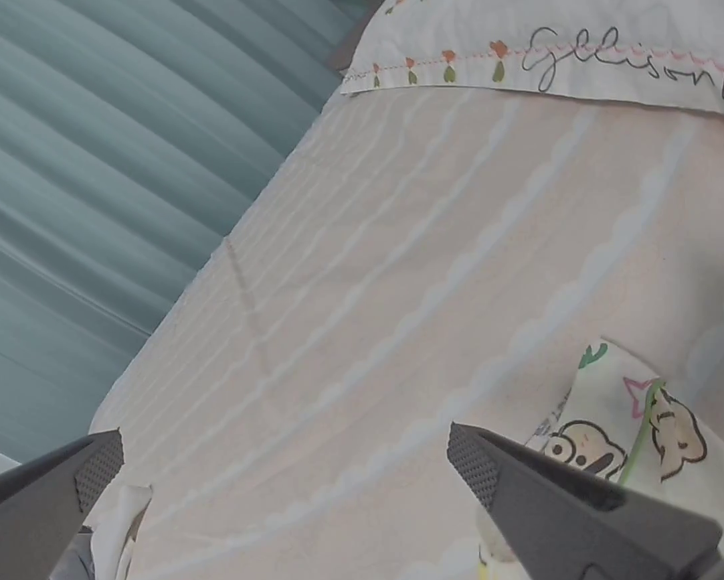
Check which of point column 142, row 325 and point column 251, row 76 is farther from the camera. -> point column 142, row 325
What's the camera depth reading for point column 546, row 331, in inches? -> 7.5
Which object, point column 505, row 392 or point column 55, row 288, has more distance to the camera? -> point column 55, row 288
